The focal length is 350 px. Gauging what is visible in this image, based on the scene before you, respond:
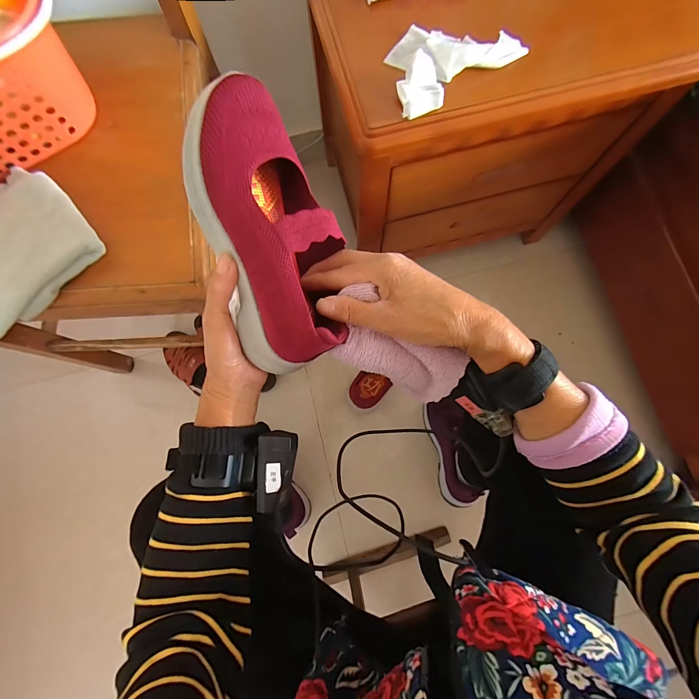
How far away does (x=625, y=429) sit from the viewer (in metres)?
0.249

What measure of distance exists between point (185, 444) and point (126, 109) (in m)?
0.442

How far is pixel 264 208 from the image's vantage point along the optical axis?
31.6 centimetres

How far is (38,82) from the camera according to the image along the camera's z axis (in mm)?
364

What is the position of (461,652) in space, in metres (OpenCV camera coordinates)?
(0.071, 0.192, 0.223)

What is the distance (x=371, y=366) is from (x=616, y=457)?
0.185 meters

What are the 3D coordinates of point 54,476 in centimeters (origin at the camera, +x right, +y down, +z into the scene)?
(-63.3, 27.4, 75.5)

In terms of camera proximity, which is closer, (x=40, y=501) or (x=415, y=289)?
(x=415, y=289)

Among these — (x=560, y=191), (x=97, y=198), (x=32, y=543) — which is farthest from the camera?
(x=32, y=543)

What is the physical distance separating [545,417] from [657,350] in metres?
0.609

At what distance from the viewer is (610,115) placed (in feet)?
1.592

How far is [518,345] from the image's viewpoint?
0.251m

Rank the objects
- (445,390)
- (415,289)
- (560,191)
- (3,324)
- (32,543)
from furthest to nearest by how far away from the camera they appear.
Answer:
(32,543) → (560,191) → (3,324) → (445,390) → (415,289)

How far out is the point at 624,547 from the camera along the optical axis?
0.786ft

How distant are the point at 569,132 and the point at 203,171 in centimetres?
51.4

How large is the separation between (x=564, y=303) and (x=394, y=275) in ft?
2.425

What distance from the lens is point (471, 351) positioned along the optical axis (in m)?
0.259

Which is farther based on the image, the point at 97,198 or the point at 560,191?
the point at 560,191

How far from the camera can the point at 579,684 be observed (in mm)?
187

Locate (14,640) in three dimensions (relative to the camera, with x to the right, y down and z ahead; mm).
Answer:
(-687, 596, 721)

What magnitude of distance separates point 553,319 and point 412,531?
0.589m

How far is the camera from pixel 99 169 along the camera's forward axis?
426 millimetres

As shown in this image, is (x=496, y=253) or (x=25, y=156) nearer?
(x=25, y=156)
